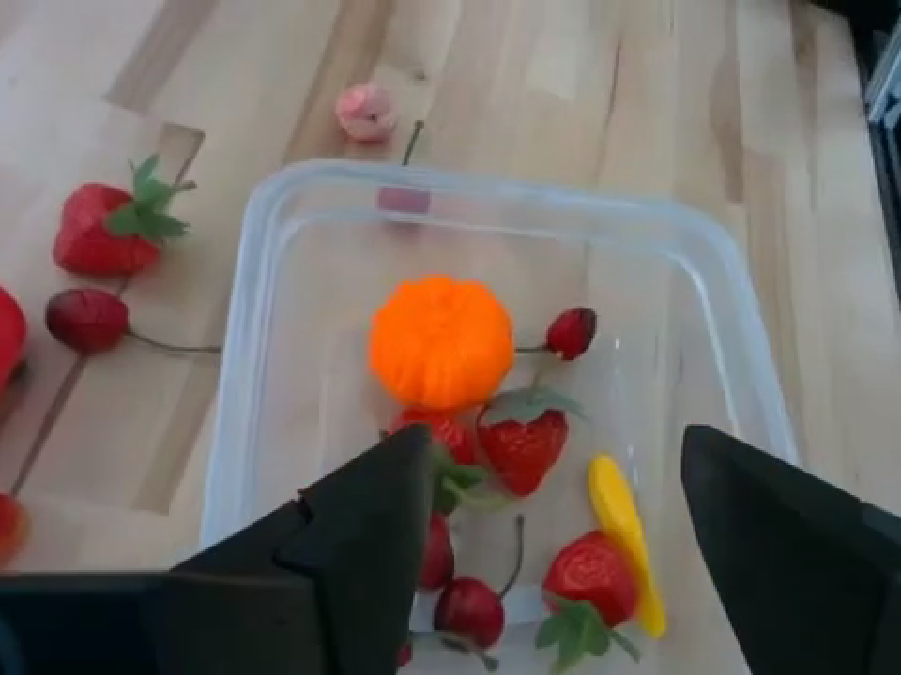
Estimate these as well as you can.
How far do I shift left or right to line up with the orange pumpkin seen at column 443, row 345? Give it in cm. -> left by 3.1
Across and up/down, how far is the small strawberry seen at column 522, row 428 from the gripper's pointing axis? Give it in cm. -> left by 0.4, then down by 4.3
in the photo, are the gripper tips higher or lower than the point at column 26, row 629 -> higher
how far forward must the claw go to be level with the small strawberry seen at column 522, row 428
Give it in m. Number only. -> 0.090
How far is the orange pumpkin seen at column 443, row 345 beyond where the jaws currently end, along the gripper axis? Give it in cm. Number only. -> 9.5
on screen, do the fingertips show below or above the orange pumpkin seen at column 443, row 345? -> below
